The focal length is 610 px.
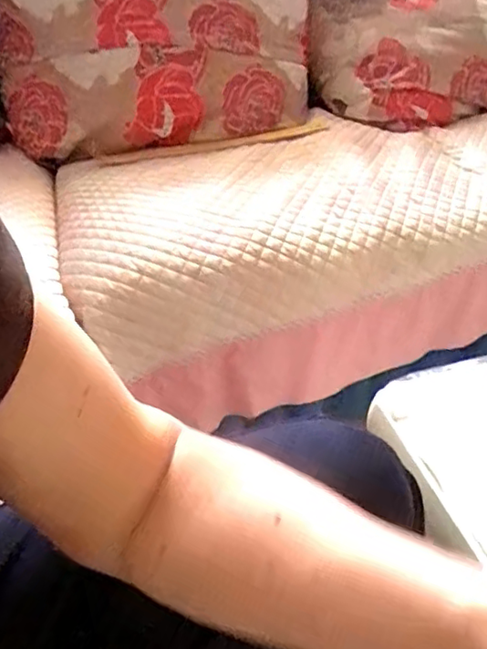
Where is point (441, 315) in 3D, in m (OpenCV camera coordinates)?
(0.305, -0.013, 0.926)

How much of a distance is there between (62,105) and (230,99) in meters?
0.314

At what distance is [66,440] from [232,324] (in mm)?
614

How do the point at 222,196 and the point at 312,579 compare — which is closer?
the point at 312,579

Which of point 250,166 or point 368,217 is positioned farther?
point 250,166

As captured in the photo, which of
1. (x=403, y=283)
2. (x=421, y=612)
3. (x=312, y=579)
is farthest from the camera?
(x=403, y=283)

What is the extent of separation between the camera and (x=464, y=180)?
41.24 inches

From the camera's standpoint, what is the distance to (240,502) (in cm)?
30.2

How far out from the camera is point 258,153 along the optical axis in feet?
3.863

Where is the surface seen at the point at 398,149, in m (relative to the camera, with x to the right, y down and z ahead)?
(0.293, -0.331, 1.149)

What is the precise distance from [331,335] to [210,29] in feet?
2.181

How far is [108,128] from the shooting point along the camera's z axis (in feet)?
3.769

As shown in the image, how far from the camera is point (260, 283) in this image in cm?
87.4

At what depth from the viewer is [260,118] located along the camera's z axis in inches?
48.54

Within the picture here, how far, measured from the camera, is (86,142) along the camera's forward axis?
1.158 metres

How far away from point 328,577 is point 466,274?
751 millimetres

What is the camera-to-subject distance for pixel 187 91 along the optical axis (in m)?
1.150

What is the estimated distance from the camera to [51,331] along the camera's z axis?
262 millimetres

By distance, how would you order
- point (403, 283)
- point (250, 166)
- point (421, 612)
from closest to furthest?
point (421, 612) < point (403, 283) < point (250, 166)

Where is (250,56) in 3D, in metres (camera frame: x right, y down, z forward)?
(0.014, -0.524, 1.206)

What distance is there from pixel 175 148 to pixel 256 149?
16.0cm

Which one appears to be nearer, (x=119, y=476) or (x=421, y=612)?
(x=421, y=612)

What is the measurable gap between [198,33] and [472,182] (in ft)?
1.907
